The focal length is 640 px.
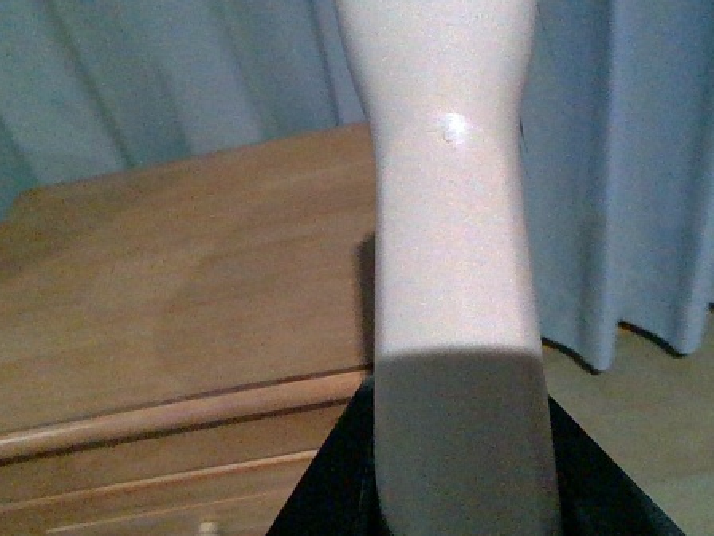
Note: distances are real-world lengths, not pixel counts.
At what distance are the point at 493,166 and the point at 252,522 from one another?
57.0 cm

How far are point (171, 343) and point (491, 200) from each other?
0.488m

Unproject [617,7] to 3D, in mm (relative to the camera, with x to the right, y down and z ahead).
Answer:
(291, -291, 684)

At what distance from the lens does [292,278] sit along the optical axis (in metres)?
0.578

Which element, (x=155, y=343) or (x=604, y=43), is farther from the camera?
(x=604, y=43)

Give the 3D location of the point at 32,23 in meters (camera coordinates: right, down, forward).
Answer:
(-0.350, -0.265, 0.699)

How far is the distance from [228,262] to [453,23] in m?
0.542

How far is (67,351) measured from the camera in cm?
56.0

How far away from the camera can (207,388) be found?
48.9 centimetres

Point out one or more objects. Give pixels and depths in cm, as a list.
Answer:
- pale handle (443, 109): 9.3 cm

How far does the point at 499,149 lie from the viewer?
0.305 feet

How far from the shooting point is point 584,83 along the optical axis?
29.21 inches

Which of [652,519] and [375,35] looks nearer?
[652,519]

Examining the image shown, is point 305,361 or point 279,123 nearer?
point 305,361

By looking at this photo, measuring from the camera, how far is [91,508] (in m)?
0.554

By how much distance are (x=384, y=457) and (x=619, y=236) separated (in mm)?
916

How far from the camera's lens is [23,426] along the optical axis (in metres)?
0.498

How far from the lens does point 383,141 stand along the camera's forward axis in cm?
9.7
